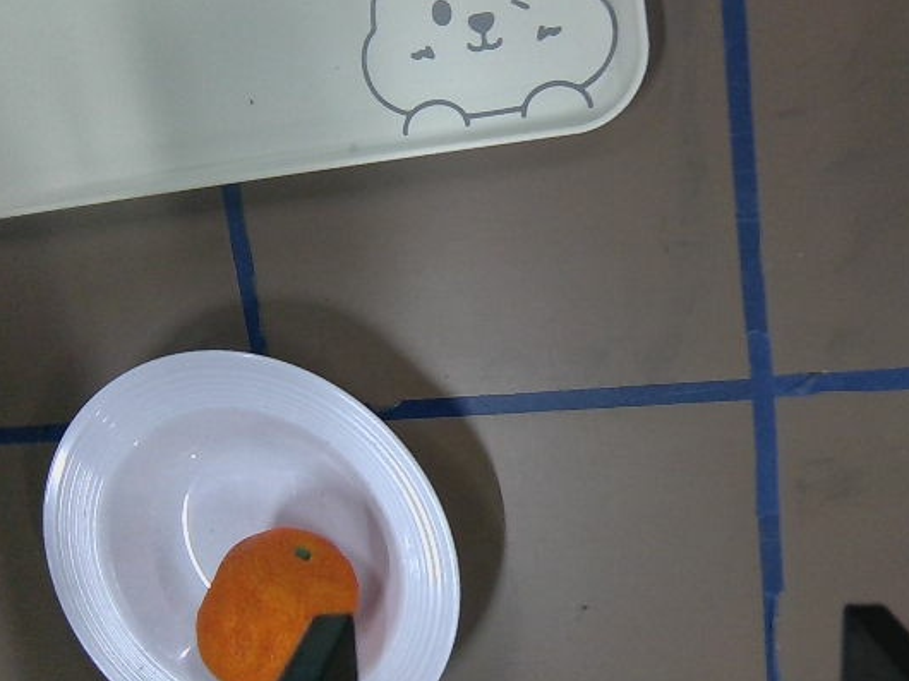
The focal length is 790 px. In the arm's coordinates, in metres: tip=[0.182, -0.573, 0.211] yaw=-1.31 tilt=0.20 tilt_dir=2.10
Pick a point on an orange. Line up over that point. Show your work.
Orange: at (282, 578)
Where the gripper would land: (652, 396)
Offset right in the picture ≈ -0.167 m
Offset up in the picture ≈ -0.080 m
Picture right, in the arm's axes = (cos(yaw), sin(yaw)) = (cos(-1.31), sin(-1.31)) = (0.258, -0.966)
Picture up, in the arm's axes = (-sin(yaw), cos(yaw)) = (0.966, 0.258)
Move = offset right × picture right + offset up × picture up = -0.167 × (0.258, -0.966) + (-0.080) × (0.966, 0.258) = (-0.120, 0.141) m
Goal = tip + move = (0.182, -0.573) + (-0.120, 0.141) = (0.062, -0.432) m
Length of the move = √((-0.120)² + 0.141²) = 0.185 m
Lined up before moving (within 0.02 m)? 0.185 ≥ 0.02, so no
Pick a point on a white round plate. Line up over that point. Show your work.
White round plate: at (206, 450)
Where the gripper would land: (652, 396)
Offset right in the picture ≈ -0.223 m
Offset up in the picture ≈ -0.029 m
Picture right, in the arm's axes = (cos(yaw), sin(yaw)) = (cos(-1.31), sin(-1.31)) = (0.258, -0.966)
Picture up, in the arm's axes = (-sin(yaw), cos(yaw)) = (0.966, 0.258)
Move = offset right × picture right + offset up × picture up = -0.223 × (0.258, -0.966) + (-0.029) × (0.966, 0.258) = (-0.086, 0.208) m
Goal = tip + move = (0.182, -0.573) + (-0.086, 0.208) = (0.096, -0.365) m
Length of the move = √((-0.086)² + 0.208²) = 0.225 m
Lined up before moving (within 0.02 m)? 0.225 ≥ 0.02, so no
